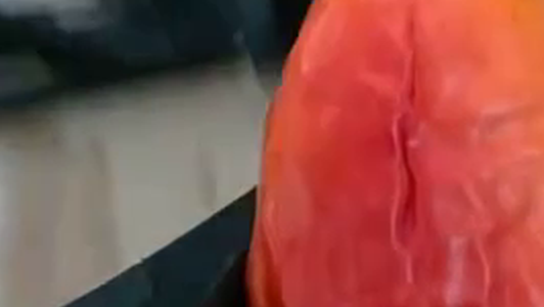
- How far away from the viewer does pixel (93, 33) sit? (in inches)
= 16.8
- Distance of pixel (273, 254) from the lens? (in inches)
= 3.0
- Could you work out the distance between pixel (510, 199) and pixel (493, 46)? (in inches)
= 0.8
- Estimate the camera's range to pixel (138, 19). (in inches)
= 17.2
